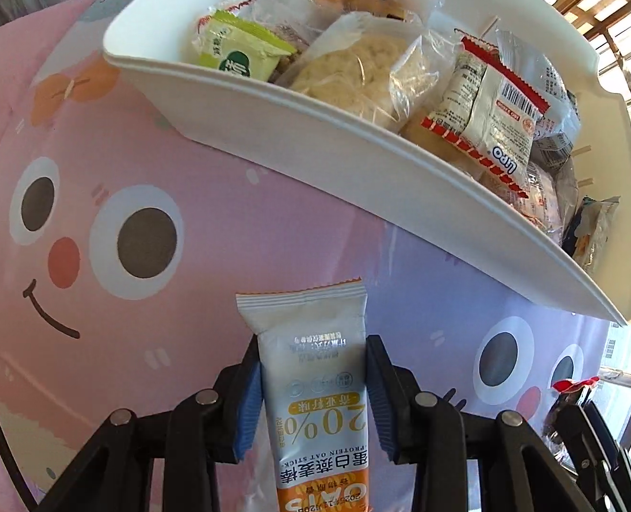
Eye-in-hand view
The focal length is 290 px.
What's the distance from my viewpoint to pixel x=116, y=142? About 14 centimetres from the camera.
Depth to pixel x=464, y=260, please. 16 centimetres or so.
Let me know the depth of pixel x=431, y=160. Around 8 centimetres.
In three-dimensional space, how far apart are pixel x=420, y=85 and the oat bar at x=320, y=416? My estimate is 14 centimetres.
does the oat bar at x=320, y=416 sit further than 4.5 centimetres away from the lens yes
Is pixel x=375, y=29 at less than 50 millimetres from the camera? no
